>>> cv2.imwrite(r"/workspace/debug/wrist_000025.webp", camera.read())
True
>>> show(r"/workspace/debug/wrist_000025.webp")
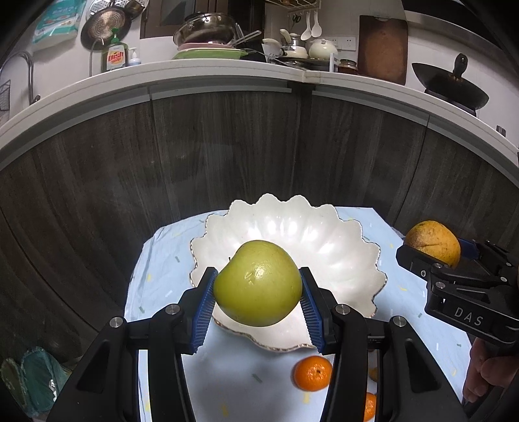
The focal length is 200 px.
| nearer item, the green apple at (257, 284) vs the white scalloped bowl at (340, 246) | the green apple |
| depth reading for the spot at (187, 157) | 39.8 cm |
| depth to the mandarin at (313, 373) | 16.2 cm |
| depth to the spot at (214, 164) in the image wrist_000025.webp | 45.6 cm |
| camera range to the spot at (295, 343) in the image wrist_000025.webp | 17.9 cm |
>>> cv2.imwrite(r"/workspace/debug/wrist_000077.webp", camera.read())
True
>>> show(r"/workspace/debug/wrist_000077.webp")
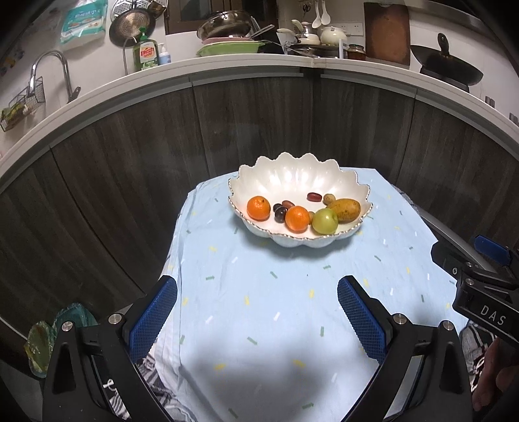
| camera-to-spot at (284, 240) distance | 28.3 cm |
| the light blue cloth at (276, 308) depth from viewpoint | 26.0 cm |
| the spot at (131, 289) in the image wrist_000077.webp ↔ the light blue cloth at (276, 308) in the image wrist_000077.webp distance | 61.4 cm |
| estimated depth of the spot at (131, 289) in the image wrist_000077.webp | 60.2 cm |
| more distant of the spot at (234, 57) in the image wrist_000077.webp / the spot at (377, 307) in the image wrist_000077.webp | the spot at (234, 57) in the image wrist_000077.webp |
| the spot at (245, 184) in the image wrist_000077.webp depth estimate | 41.9 cm |
